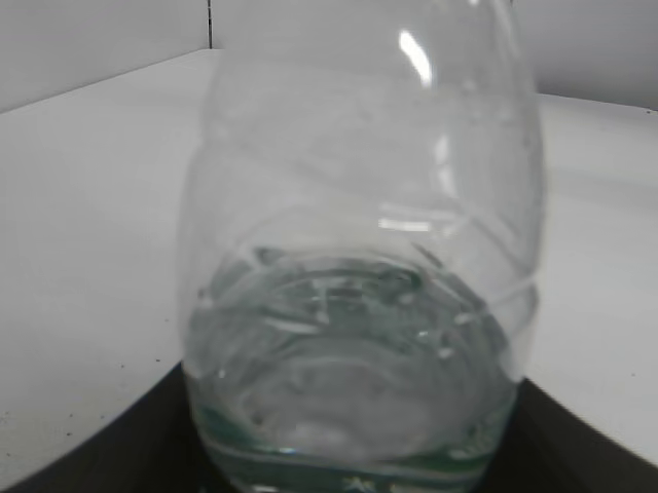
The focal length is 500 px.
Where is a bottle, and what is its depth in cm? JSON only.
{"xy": [334, 133], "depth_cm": 42.7}
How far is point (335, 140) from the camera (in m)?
0.41
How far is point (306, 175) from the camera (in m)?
0.35
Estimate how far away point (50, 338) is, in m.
0.20
